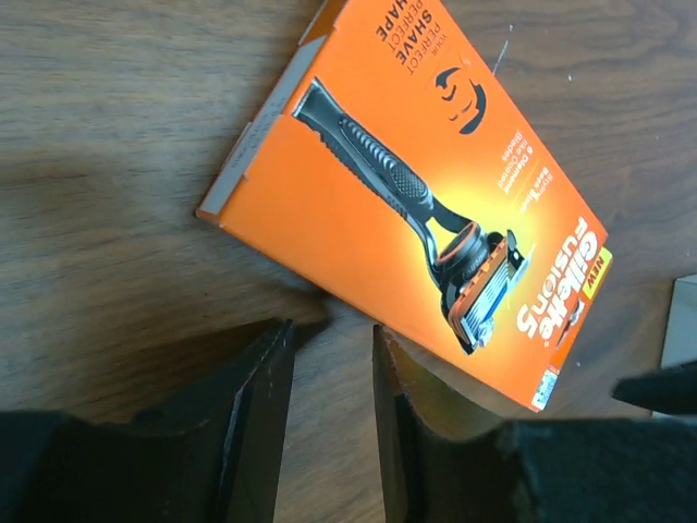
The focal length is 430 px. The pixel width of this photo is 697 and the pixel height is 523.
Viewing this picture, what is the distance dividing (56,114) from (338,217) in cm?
7.8

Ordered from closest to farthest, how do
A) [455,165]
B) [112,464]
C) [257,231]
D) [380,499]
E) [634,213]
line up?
1. [112,464]
2. [257,231]
3. [455,165]
4. [380,499]
5. [634,213]

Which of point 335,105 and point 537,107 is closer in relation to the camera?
point 335,105

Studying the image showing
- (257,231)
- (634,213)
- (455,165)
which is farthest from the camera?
(634,213)

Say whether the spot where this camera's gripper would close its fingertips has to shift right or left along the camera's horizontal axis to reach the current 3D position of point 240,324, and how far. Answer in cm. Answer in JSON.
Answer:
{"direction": "left", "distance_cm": 3.1}

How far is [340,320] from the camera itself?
0.17 meters

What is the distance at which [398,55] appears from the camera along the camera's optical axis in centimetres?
13.2

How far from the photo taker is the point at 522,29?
0.20m

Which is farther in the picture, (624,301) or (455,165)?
(624,301)

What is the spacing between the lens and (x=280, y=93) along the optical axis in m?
0.12

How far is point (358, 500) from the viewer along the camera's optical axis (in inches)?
7.40

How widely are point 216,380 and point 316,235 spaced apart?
0.05 metres

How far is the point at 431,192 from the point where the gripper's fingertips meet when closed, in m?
0.06

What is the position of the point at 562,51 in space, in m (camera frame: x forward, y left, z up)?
(0.214, -0.105, 0.108)

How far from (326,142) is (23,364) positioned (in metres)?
0.10

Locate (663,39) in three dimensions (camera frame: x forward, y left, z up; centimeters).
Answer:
(26.6, -19.5, 14.3)

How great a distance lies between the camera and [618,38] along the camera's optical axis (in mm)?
239

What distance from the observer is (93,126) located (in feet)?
0.37

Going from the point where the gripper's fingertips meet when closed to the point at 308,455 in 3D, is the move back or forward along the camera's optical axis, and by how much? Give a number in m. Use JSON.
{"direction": "forward", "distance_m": 0.020}

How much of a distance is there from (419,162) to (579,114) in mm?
141

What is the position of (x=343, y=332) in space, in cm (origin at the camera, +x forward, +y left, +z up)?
(16.8, 0.5, -2.7)

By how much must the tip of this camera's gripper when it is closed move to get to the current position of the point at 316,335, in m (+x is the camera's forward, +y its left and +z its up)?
(0.013, 0.007, -0.002)

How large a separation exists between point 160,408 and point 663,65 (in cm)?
34.2

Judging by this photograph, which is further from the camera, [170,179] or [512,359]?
[512,359]

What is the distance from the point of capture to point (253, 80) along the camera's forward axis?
0.434ft

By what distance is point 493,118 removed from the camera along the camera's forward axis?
15.9cm

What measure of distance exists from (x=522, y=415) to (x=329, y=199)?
0.20 m
